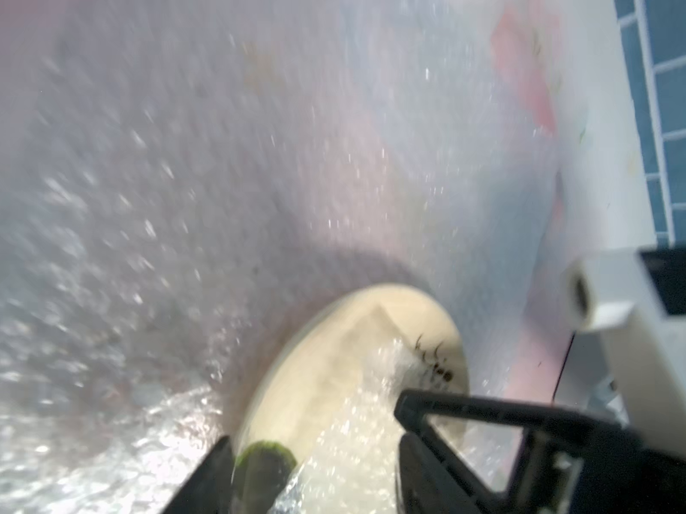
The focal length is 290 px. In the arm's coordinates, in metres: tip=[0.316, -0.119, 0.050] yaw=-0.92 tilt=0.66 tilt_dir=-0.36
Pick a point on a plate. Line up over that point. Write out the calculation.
Plate: at (341, 356)
Where the gripper would land: (286, 394)
Gap right in the image ≈ 0.025 m
Gap up in the image ≈ 0.010 m
Image right, in the arm's axes = (cos(yaw), sin(yaw)) = (cos(-0.92), sin(-0.92)) = (0.606, -0.796)
Image up, in the arm's axes = (-sin(yaw), cos(yaw)) = (0.796, 0.606)
Move = gap right × image right + gap up × image up = 0.025 × (0.606, -0.796) + 0.010 × (0.796, 0.606) = (0.023, -0.014) m
New position = tip + move = (0.316, -0.119) + (0.023, -0.014) = (0.339, -0.133) m
Distance to move = √(0.023² + (-0.014)²) = 0.027 m
Lined up before moving (within 0.02 m)? 0.027 ≥ 0.02, so no
